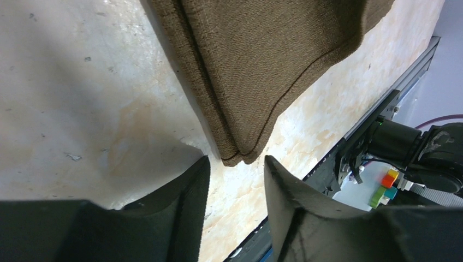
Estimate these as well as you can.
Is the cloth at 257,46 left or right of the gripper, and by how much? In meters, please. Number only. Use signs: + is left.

-0.013

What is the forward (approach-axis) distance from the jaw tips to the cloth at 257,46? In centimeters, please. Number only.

4.3

